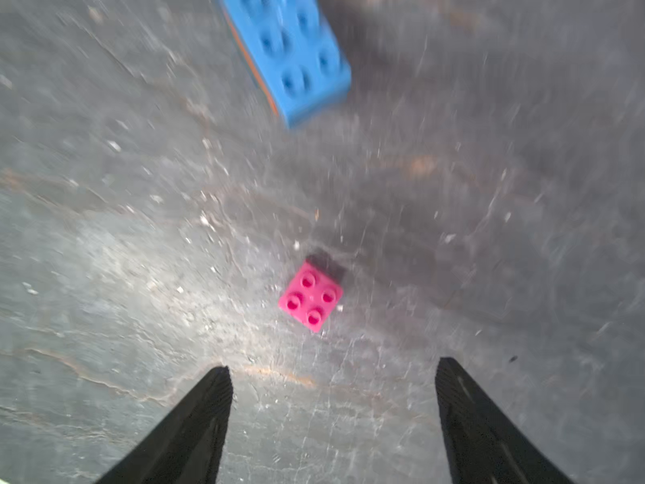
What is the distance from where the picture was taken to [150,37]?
0.569ft

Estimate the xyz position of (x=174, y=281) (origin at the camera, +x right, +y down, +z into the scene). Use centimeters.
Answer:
(-10.1, 2.5, 18.9)

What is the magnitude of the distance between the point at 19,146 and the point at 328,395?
10.11 inches

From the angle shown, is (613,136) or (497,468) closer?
(497,468)

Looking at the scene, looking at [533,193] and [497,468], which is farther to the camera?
[533,193]

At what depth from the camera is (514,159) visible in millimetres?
199

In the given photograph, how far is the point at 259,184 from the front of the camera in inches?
7.35

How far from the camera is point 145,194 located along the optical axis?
18.2cm

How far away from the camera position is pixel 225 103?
0.592ft

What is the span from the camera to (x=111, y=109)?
0.176 metres

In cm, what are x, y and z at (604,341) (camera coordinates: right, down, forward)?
(23.2, 7.6, 22.0)

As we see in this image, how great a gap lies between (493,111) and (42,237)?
32.0 centimetres

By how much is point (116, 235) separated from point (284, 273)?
0.113 metres

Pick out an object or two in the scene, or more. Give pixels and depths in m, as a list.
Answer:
- loose pink brick (311, 297): 0.177 m

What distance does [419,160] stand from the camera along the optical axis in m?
0.194

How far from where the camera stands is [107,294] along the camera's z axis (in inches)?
7.33

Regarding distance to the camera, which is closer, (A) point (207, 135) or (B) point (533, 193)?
(A) point (207, 135)

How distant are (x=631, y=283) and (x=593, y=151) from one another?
107 millimetres
